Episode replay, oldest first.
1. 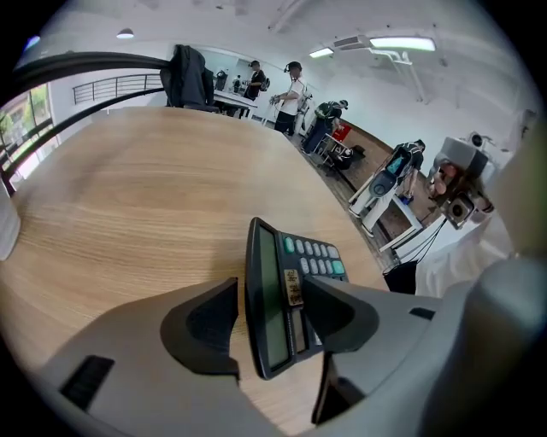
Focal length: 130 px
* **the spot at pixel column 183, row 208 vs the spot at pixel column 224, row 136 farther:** spot at pixel column 224, row 136
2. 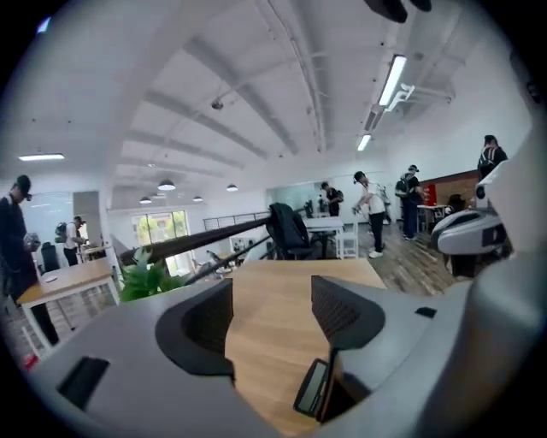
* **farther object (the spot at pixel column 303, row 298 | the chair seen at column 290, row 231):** chair seen at column 290, row 231
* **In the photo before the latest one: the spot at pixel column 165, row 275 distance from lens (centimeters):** 9.2
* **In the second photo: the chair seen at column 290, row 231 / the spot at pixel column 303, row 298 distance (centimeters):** 105.9
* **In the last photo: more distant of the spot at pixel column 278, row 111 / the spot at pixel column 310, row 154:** spot at pixel column 310, row 154
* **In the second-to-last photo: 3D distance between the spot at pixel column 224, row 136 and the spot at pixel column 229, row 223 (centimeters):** 29.3
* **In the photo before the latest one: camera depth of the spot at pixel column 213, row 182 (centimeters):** 19.0
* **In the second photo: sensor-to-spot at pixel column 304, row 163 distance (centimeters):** 564.3
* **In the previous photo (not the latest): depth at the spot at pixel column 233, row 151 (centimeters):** 27.7
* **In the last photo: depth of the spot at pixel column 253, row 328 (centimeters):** 33.0
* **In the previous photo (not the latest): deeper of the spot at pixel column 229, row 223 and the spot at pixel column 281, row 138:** spot at pixel column 281, row 138
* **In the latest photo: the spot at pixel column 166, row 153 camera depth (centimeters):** 365.1
